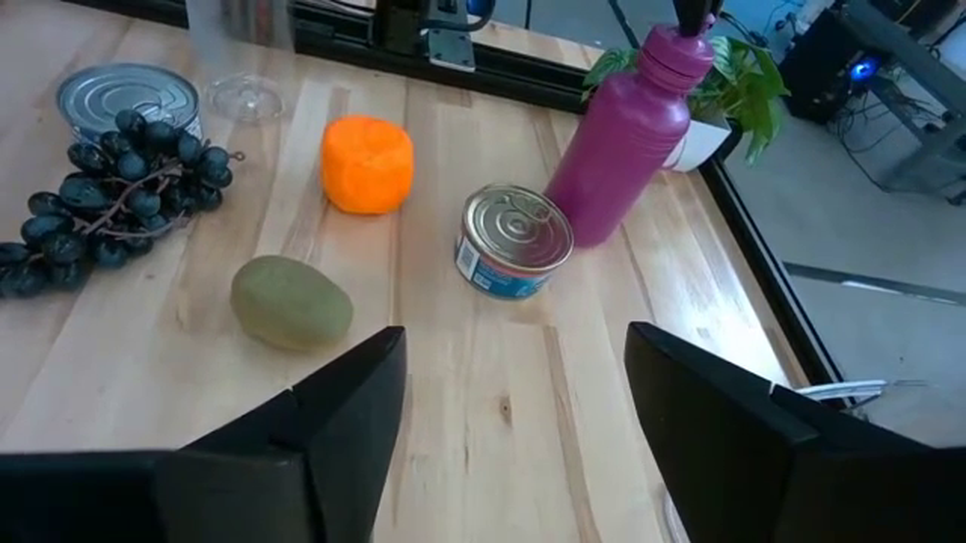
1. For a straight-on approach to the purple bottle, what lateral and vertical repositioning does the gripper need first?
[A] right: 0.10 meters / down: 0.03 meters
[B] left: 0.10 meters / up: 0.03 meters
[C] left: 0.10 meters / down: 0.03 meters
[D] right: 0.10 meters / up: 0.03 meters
[D]
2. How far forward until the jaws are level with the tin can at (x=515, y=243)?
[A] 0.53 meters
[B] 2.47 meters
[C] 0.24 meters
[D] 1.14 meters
[C]
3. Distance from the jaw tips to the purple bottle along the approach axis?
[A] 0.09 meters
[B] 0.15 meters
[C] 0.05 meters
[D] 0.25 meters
[D]
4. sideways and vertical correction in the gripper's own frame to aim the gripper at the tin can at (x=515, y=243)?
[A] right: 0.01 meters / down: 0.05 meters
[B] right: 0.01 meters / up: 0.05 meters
[A]
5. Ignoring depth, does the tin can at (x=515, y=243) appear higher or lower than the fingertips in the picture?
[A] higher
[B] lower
[A]
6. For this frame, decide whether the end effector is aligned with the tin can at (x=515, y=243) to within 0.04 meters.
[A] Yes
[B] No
[B]
